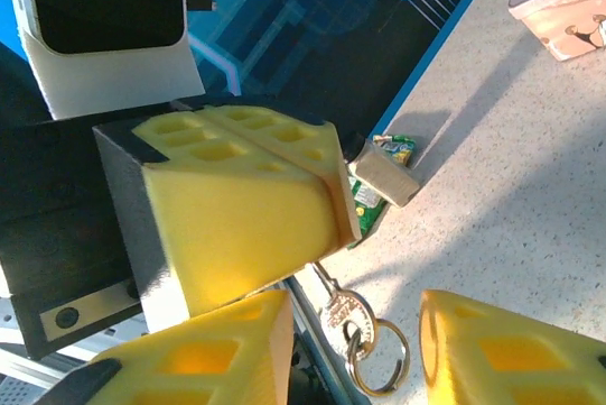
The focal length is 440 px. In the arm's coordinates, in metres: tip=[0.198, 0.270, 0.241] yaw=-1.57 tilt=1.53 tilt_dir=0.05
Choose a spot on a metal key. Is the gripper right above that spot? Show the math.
Metal key: at (350, 305)
Where the gripper would land: (355, 312)
Gap right in the picture ≈ 0.002 m
Gap up in the picture ≈ -0.001 m
Picture right, in the arm's axes = (cos(yaw), sin(yaw)) = (cos(-1.57), sin(-1.57)) = (0.001, -1.000)
Picture up, in the arm's axes = (-sin(yaw), cos(yaw)) = (1.000, 0.001)
Move = gap right * picture right + gap up * picture up = 0.002 * (0.001, -1.000) + (-0.001) * (1.000, 0.001) = (-0.001, -0.002) m
Target = tip + move = (0.198, 0.270) + (-0.001, -0.002) = (0.197, 0.268) m
Distance to move = sqrt((-0.001)^2 + (-0.002)^2) = 0.002 m
Lined up (within 0.02 m)? 0.002 < 0.02, so yes
